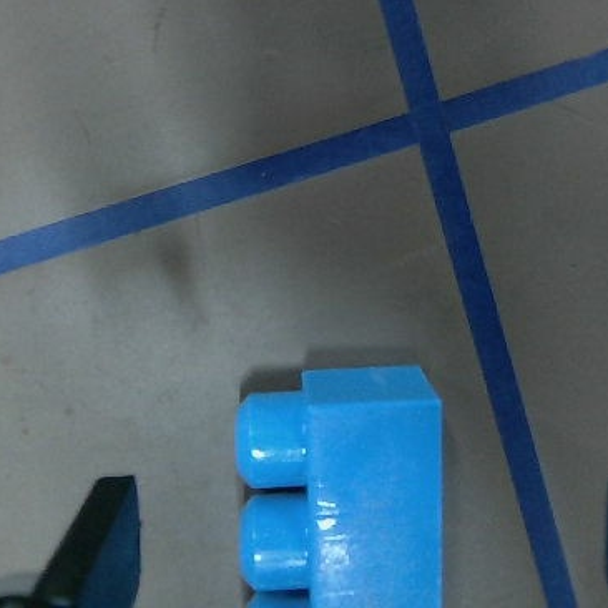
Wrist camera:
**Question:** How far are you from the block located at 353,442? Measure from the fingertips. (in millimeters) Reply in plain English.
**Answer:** Distance from the claw tips to the block located at 353,442 is estimated at 53 millimeters.

